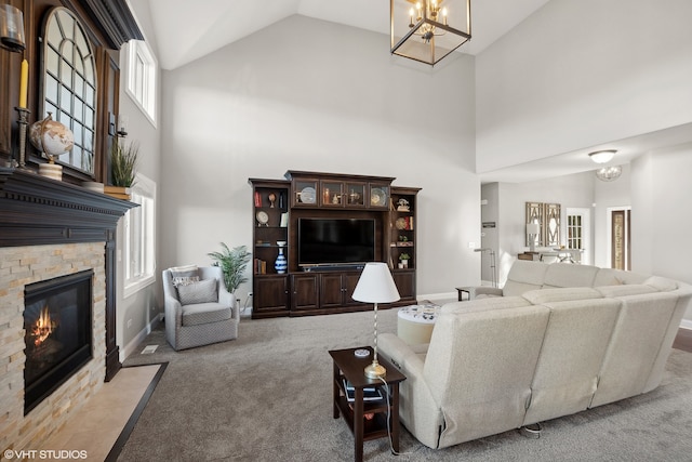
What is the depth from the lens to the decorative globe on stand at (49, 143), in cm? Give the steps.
Opposite edges: (51, 114), (51, 178)
Real size across the view ≈ 38.4 cm
Apparent size = 178 - 114 = 64 px
Focal length ≈ 320 px
Depth = focal length × real size / apparent size = 320 × 38.4 / 64 = 192.0 cm
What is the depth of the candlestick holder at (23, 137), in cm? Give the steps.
Opposite edges: (22, 107), (24, 167)
Real size across the view ≈ 32.5 cm
Apparent size = √((24 - 22)² + (167 - 107)²) = 60 px
Depth = focal length × real size / apparent size = 320 × 32.5 / 60 = 173.3 cm
